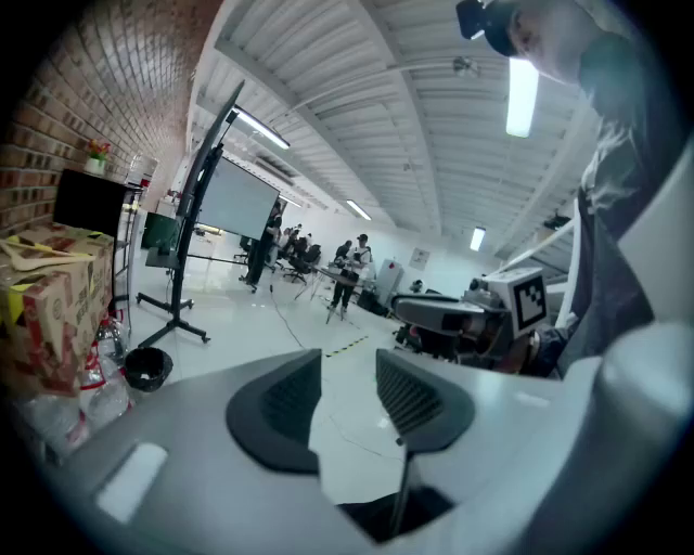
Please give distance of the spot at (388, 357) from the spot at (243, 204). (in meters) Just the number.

2.75

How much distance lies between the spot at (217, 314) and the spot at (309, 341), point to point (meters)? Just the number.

1.12

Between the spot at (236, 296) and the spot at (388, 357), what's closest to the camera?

spot at (388, 357)

